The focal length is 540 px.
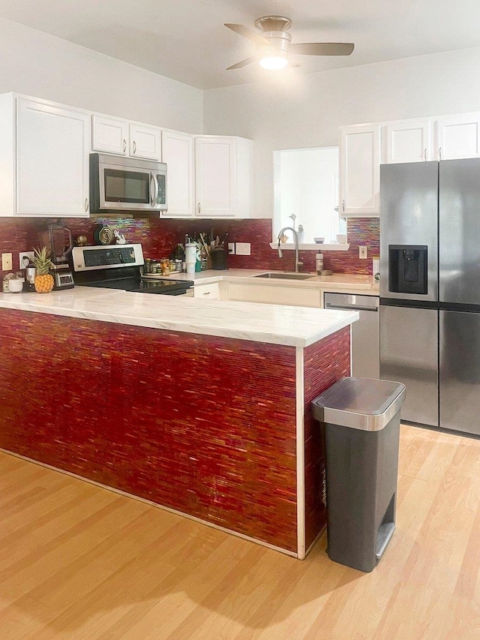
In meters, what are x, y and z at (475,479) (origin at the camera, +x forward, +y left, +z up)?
(2.91, -1.27, -0.86)

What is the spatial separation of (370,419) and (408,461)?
1292 mm

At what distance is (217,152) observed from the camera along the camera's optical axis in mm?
4875

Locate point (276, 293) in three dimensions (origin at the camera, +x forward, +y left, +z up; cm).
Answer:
(455, -31, 22)

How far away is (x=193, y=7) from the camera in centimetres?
332

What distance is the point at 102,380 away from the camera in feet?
9.21

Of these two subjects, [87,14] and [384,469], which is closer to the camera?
[384,469]

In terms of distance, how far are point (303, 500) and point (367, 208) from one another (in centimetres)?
270

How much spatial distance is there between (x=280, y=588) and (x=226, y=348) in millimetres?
971

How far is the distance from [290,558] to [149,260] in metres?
3.10

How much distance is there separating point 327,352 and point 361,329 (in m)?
1.64

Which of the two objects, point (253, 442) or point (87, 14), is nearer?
point (253, 442)

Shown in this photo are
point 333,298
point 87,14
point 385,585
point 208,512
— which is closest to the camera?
point 385,585

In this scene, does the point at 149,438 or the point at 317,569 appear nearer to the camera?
the point at 317,569

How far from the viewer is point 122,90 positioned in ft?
14.5

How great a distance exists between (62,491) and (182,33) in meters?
3.08

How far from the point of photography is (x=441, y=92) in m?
4.21

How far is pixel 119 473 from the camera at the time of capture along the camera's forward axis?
281cm

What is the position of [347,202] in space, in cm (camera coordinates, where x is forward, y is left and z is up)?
(433, -86, 94)

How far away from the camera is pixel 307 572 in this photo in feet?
7.11

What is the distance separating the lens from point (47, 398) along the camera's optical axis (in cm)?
307

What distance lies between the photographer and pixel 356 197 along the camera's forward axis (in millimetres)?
4301

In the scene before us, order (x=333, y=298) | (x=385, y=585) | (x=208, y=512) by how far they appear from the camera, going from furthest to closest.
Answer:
1. (x=333, y=298)
2. (x=208, y=512)
3. (x=385, y=585)
